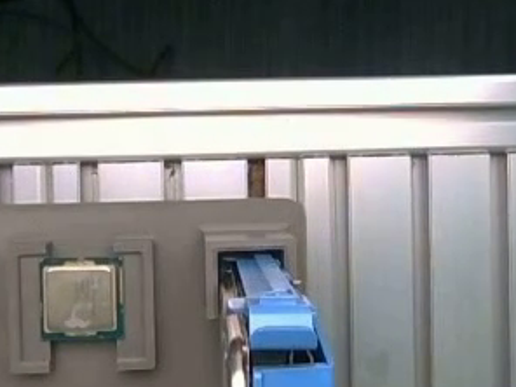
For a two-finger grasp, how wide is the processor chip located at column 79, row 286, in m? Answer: 0.034m
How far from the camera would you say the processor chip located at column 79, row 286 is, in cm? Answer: 30.6cm
